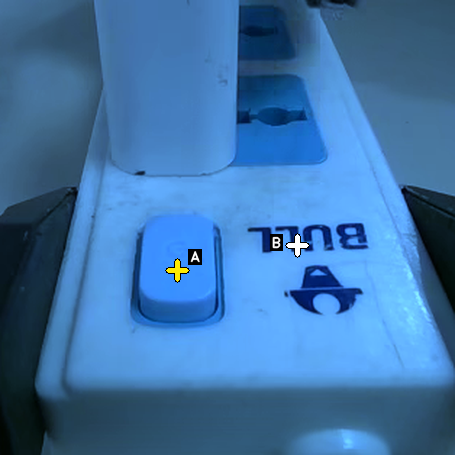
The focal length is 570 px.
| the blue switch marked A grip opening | 0.4 inches |
